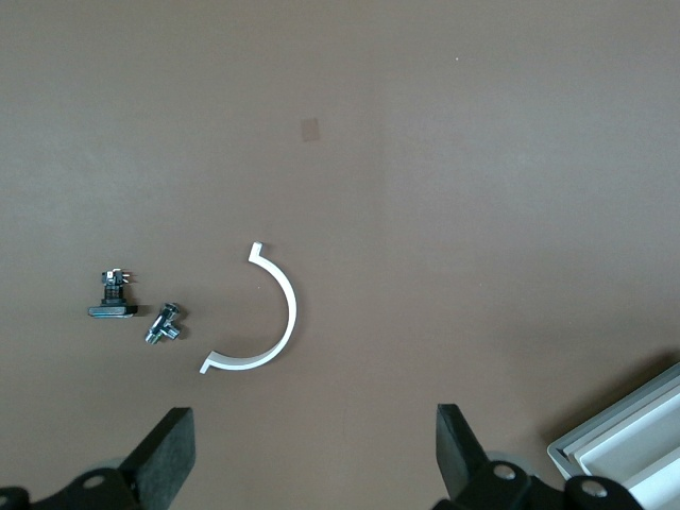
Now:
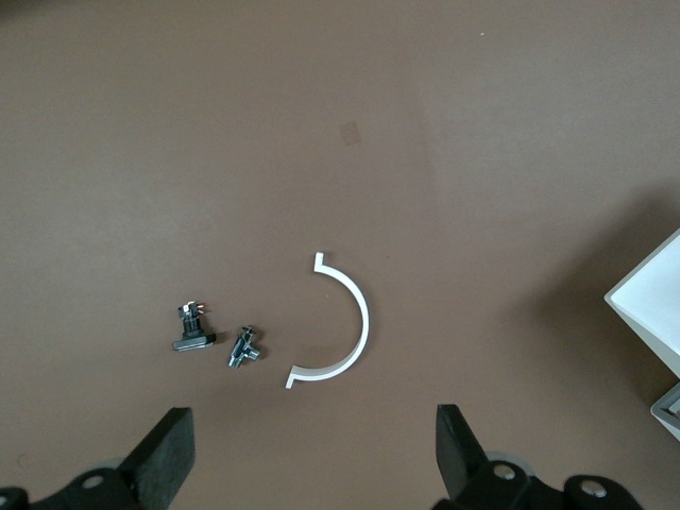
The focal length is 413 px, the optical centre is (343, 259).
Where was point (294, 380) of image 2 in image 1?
[210, 366]
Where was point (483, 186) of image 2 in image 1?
[431, 208]
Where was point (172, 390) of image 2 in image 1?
[81, 355]
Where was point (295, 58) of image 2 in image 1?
[268, 42]
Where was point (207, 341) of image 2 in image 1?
[126, 312]
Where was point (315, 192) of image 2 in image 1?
[264, 182]
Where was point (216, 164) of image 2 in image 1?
[167, 132]
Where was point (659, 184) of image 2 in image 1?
[594, 238]
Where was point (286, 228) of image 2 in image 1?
[228, 212]
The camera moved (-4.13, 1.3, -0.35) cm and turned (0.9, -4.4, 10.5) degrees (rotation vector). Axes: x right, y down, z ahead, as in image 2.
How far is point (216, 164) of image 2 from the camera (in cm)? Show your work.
Same point in image 1: (167, 132)
Lens distortion: small
Without the rotation = (167, 132) rotated by (-0.9, 4.4, -10.5) degrees = (185, 173)
Disparity in x = 185 − 216 = -31 px
Pixels from centre = 185 − 343 = -158 px
Depth = (focal length × move right − pixels from centre × move ahead) / disparity = (413 × (-4.13) − (-158) × (-0.35)) / (-31) = (-1705.69 − 55.3) / (-31) = -1760.99 / (-31) = 56.8 cm
